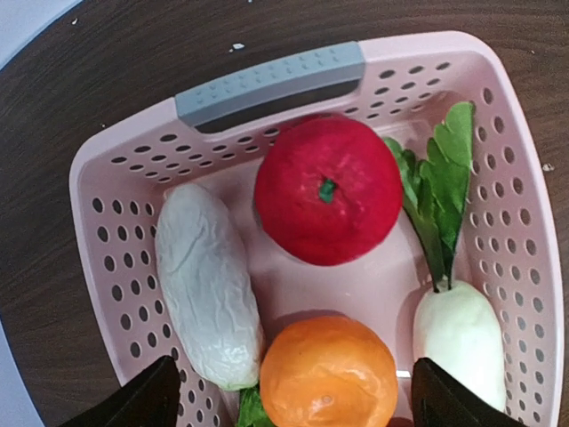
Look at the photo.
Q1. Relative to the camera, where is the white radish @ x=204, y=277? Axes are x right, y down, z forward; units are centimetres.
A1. (-4.4, 2.8, 14.4)

